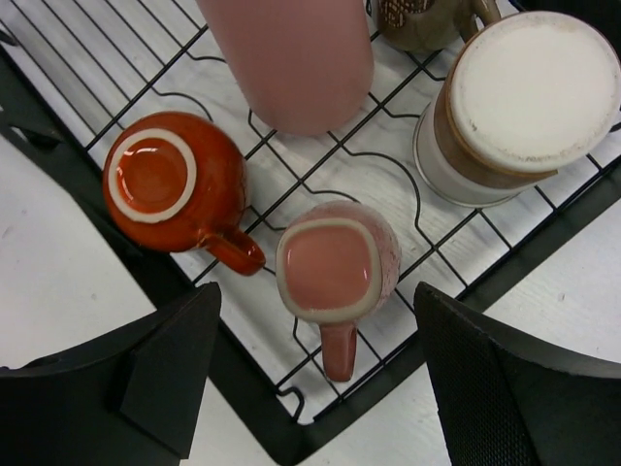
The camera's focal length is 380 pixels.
Operator: Find the real distance, not the image one, between the pink mug at (338, 266) and the small brown cup at (417, 19).
A) 21.8 cm B) 14.9 cm
Robot: B)
Operator: Does the width of the orange-red mug at (174, 185) exceed 3.9 cm?
A) Yes B) No
Robot: A)
Operator: depth from camera for the small brown cup at (417, 19)
A) 20.7 cm B) 39.1 cm
Robot: A)
Operator: Estimate how far the salmon tumbler at (291, 58) lies from the cream-and-brown cup at (519, 97) in the physical scene.
A) 9.5 cm B) 19.9 cm
Robot: A)
Operator: Say which is more distant from the camera: the orange-red mug at (174, 185) or the cream-and-brown cup at (519, 97).
A) the cream-and-brown cup B) the orange-red mug
Robot: B)
